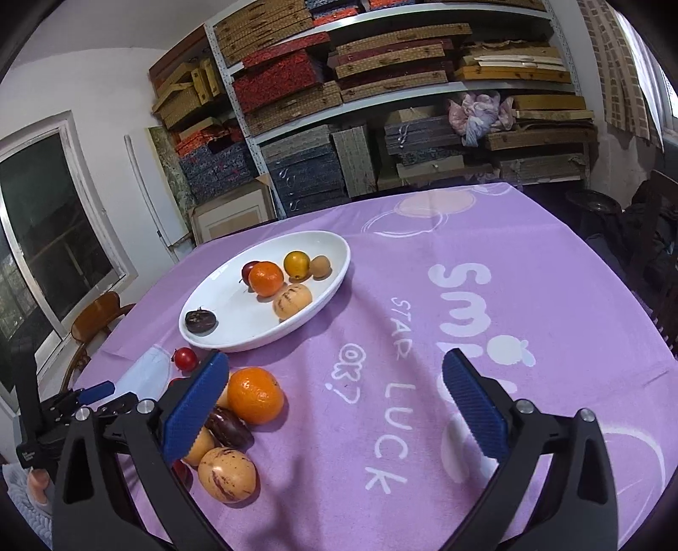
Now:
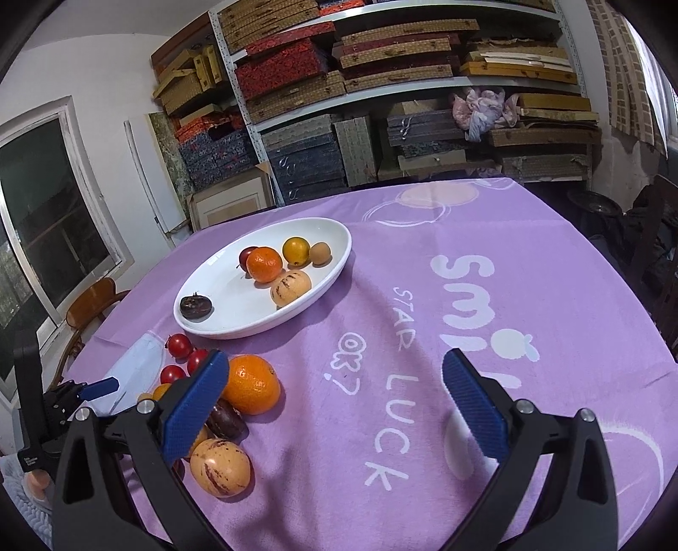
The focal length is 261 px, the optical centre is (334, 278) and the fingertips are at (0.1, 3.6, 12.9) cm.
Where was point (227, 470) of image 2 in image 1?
[234, 477]
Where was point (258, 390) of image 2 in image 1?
[262, 401]
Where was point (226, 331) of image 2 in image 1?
[230, 344]
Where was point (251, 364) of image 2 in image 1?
[255, 376]
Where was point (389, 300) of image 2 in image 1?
[387, 310]
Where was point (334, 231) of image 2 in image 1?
[334, 244]
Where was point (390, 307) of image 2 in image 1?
[388, 318]
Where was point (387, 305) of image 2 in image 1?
[385, 316]
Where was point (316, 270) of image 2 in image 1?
[317, 283]
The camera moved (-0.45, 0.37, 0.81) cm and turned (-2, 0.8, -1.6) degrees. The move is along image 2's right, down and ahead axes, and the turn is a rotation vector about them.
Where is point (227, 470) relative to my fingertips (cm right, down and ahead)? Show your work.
Match in image 1: (234, 477)
Lens distortion: too large to triangulate
Depth by eye ≈ 12.2 cm
Right of the camera ≈ -6.8 cm
Down from the camera ≈ 12.2 cm
From the fingertips = (right, down, depth) - fingertips = (-6.8, 12.2, 12.2) - (0.1, 3.6, 12.9) = (-6.9, 8.6, -0.7) cm
Between the fingers? no
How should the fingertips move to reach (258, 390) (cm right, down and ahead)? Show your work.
Match in image 1: (262, 401)
Lens distortion: too large to triangulate
Depth by eye ≈ 16.7 cm
Right of the camera ≈ -5.4 cm
Down from the camera ≈ 7.9 cm
From the fingertips = (right, down, depth) - fingertips = (-5.4, 7.9, 16.7) - (0.1, 3.6, 12.9) = (-5.5, 4.3, 3.8) cm
Between the fingers? no
